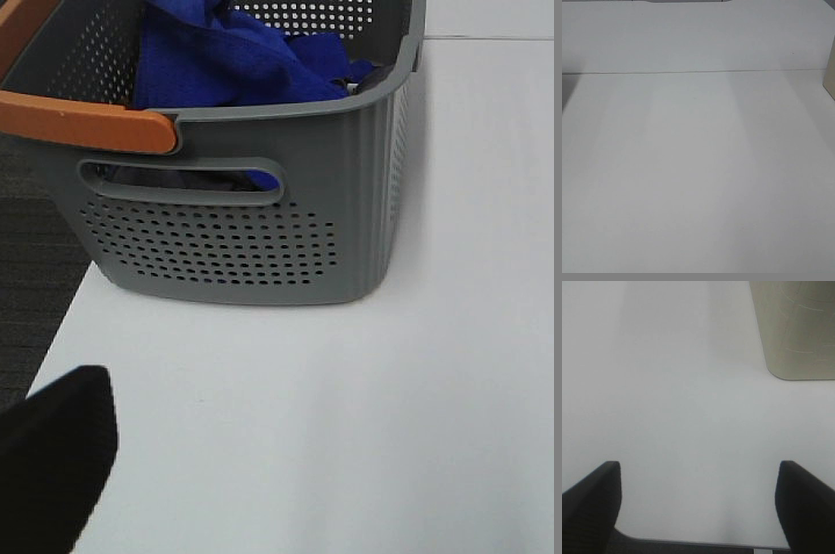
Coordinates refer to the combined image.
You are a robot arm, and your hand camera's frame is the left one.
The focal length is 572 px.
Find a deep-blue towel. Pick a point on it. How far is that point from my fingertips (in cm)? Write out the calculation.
Where the fingertips would meet: pixel (341, 404), depth ≈ 12.1 cm
Deep-blue towel: pixel (222, 59), depth ≈ 45.9 cm
Ahead = object depth − fingertip depth = 45.9 − 12.1 = 33.8 cm
Right of the fingertips ≈ -9.5 cm
Down from the fingertips ≈ -18.6 cm
Total distance = √(ahead² + right² + down²) = √(33.8² + (-9.5)² + (-18.6)²) = 39.7 cm
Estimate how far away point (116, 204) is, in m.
0.362
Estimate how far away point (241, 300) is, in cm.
43.5
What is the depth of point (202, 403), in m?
0.396
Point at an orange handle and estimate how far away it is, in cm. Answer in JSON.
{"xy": [70, 116], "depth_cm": 29.7}
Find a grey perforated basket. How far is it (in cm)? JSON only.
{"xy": [238, 239], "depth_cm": 37.5}
